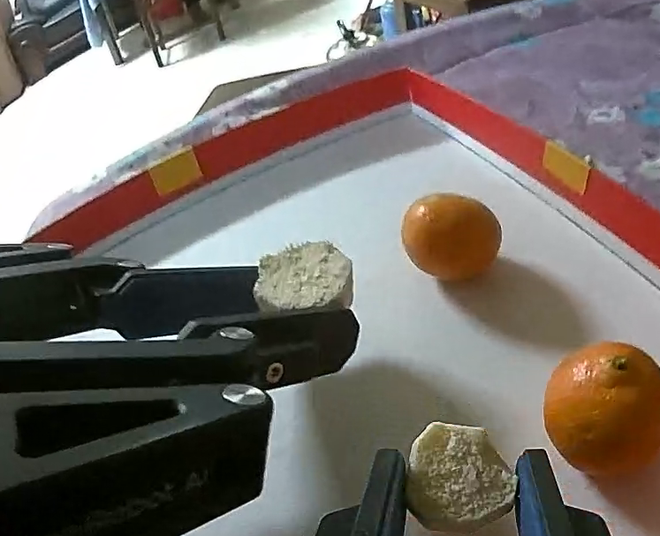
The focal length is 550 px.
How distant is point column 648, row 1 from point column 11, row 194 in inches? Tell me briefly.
The estimated distance from point column 648, row 1 to point column 11, row 194 is 105.0 in.
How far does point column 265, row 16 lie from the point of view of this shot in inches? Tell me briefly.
From the lens, point column 265, row 16 is about 116.7 in away.
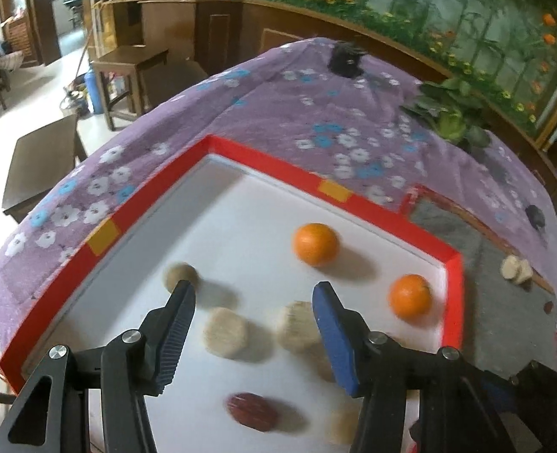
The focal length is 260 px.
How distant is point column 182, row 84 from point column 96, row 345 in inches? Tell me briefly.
The estimated distance from point column 182, row 84 to point column 96, row 345 is 41.6 in.
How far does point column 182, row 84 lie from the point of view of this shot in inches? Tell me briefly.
From the lens, point column 182, row 84 is about 35.6 in away.
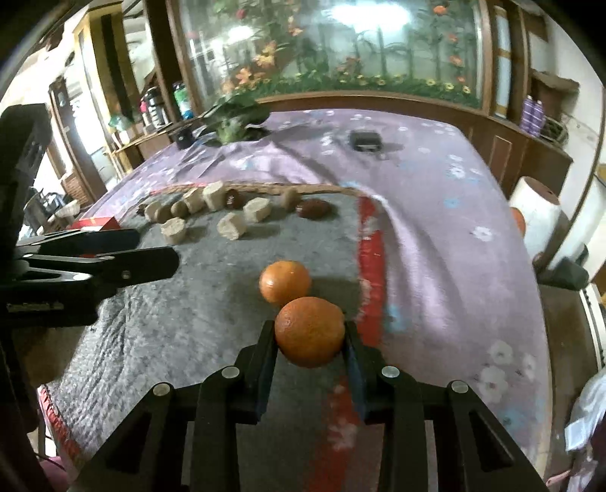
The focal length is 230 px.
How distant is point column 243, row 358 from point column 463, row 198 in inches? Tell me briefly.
The estimated distance from point column 243, row 358 to point column 463, row 198 is 10.9 in.
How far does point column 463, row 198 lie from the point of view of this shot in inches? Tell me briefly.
From the lens, point column 463, row 198 is about 8.7 in away.
